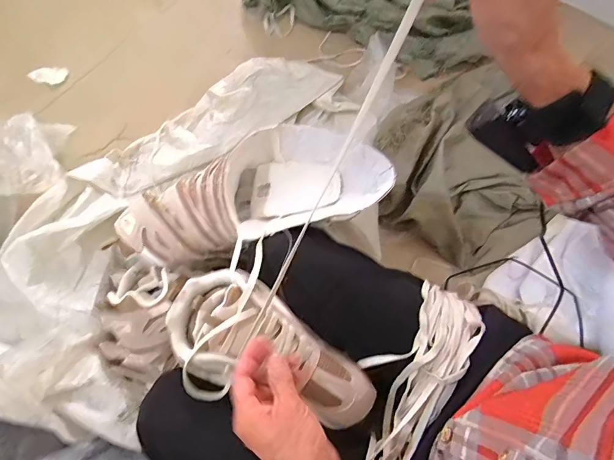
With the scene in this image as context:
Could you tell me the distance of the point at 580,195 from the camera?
304mm

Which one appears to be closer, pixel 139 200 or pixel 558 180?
pixel 558 180

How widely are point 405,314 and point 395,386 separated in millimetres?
87

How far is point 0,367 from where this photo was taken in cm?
62.6

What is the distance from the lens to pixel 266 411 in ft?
1.030

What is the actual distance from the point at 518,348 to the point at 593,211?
15.2 cm

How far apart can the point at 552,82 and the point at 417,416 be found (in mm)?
335

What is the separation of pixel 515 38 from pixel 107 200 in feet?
2.706

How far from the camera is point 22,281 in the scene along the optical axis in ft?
2.309

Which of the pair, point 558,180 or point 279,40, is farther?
point 279,40

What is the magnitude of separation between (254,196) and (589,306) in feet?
2.301

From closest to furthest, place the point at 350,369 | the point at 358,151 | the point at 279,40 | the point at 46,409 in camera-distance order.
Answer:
1. the point at 350,369
2. the point at 358,151
3. the point at 46,409
4. the point at 279,40

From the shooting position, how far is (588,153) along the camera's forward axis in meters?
0.277

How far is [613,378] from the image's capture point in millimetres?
207

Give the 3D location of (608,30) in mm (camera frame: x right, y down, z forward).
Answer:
(859, -567, 1067)

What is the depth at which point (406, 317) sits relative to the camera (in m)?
0.425

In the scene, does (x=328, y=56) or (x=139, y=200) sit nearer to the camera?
(x=139, y=200)

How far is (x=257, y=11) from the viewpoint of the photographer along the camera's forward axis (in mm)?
1118

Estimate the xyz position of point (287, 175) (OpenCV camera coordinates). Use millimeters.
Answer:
(-29, -81, 552)

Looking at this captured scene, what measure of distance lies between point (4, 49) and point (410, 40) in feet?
3.781

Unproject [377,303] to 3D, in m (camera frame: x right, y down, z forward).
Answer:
(0.082, 0.085, 0.437)

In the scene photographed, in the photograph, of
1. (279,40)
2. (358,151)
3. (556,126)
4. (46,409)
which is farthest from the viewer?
(279,40)

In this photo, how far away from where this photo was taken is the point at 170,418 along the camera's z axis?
43.2cm
